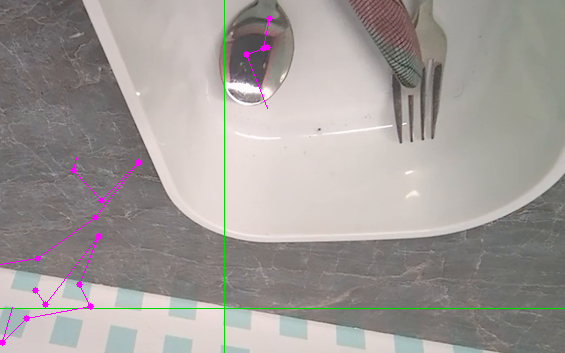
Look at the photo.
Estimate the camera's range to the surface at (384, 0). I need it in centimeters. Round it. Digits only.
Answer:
22
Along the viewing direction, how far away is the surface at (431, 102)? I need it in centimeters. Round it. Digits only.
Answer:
27
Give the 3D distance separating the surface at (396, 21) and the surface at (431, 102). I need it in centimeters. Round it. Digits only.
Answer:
6
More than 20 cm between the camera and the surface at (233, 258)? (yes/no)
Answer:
yes
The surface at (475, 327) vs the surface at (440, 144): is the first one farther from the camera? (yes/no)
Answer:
yes
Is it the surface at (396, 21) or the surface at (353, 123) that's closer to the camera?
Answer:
surface at (396, 21)
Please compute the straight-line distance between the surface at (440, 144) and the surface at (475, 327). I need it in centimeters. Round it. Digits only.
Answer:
25
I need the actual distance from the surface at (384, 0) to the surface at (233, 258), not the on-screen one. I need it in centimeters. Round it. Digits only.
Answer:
23
